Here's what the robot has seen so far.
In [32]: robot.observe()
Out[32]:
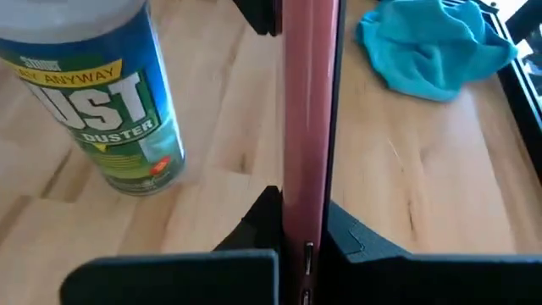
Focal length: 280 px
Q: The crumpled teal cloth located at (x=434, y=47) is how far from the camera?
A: ~13.4 inches
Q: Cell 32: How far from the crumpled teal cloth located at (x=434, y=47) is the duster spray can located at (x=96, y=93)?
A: ~14.5 inches
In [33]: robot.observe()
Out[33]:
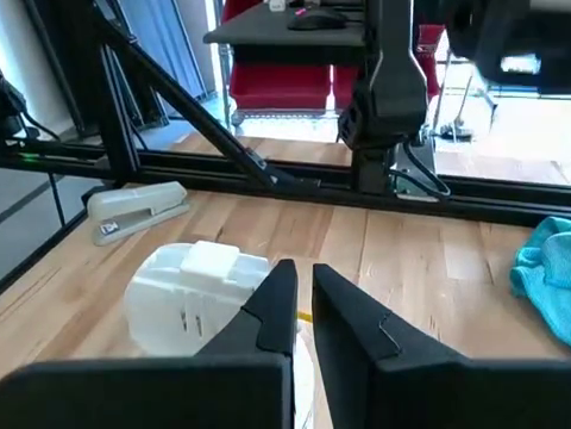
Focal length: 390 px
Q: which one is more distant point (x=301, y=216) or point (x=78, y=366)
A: Point (x=301, y=216)
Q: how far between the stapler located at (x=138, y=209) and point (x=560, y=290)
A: ~17.9 inches
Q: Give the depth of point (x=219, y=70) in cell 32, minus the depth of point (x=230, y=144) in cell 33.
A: -7.6 inches
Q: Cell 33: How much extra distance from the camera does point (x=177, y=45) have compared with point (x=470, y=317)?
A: ~89.5 inches
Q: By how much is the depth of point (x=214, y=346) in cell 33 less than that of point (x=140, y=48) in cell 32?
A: 2.7 inches
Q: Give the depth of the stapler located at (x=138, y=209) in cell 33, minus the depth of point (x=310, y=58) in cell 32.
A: 16.2 inches
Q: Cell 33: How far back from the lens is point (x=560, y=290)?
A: ~14.0 inches
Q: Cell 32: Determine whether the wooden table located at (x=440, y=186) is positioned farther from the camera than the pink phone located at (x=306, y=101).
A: Yes
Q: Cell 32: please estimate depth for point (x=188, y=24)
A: ~12.9 inches
